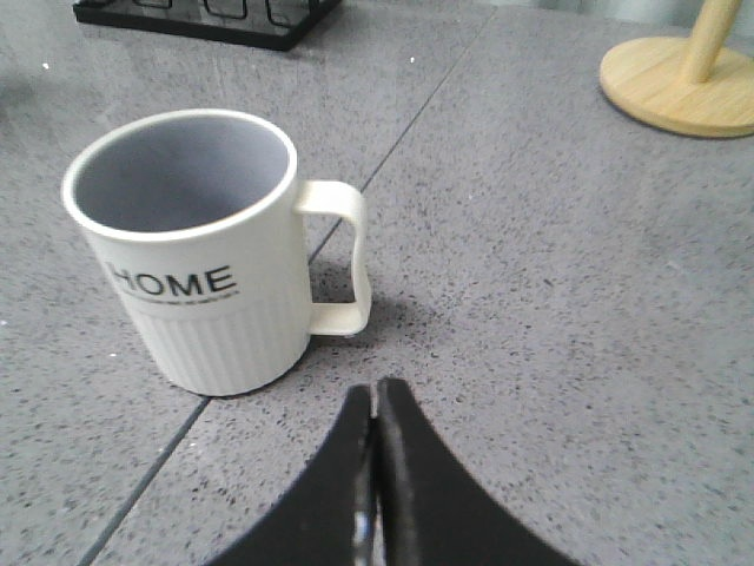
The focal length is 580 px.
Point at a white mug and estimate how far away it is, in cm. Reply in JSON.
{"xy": [186, 201], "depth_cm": 25.1}
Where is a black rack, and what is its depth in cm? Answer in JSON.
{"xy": [271, 24], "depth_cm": 52.1}
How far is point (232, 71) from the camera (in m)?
0.476
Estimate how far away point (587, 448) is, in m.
0.236
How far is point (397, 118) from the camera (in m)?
0.421
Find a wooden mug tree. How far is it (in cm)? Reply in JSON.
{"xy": [681, 85], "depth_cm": 42.2}
